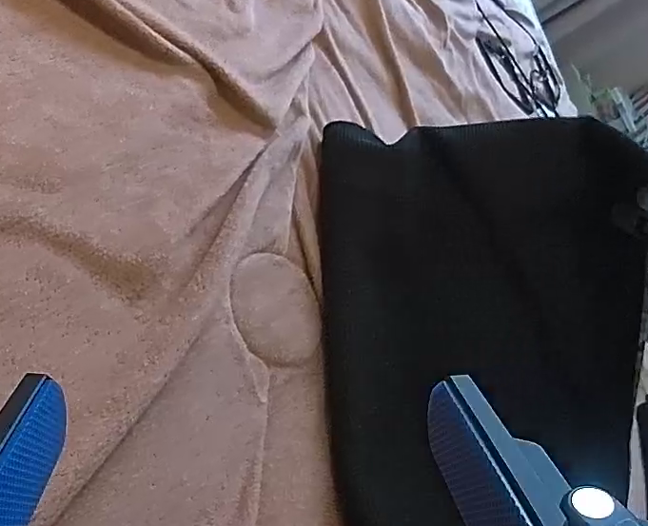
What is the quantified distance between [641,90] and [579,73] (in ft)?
0.831

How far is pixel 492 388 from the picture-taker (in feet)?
0.891

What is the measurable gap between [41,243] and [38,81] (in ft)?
0.221

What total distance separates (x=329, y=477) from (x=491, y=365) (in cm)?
9.6

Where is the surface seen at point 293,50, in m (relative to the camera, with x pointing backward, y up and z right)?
(-0.341, 0.129, -0.016)

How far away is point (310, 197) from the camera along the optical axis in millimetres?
299

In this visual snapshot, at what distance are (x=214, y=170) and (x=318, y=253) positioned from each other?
69 millimetres

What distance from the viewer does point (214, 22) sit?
11.54 inches

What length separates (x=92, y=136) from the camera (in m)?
0.201

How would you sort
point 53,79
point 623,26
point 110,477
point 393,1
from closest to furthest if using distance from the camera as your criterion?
point 110,477, point 53,79, point 393,1, point 623,26

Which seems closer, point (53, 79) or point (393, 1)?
point (53, 79)

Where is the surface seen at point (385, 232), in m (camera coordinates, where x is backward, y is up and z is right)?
(-0.296, 0.015, 0.031)

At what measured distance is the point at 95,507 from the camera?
152mm

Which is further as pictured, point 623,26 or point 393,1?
point 623,26

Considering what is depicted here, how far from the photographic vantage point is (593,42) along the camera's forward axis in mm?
1649

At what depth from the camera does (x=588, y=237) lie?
0.945 feet

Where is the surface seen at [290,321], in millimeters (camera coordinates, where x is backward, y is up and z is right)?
(-252, -25, -14)

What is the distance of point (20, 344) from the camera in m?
0.153

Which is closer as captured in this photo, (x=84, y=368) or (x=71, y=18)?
(x=84, y=368)

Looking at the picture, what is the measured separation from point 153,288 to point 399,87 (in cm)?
31.2

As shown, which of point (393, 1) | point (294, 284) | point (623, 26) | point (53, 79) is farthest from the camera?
point (623, 26)

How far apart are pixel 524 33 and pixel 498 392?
0.818 m

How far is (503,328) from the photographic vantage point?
284mm
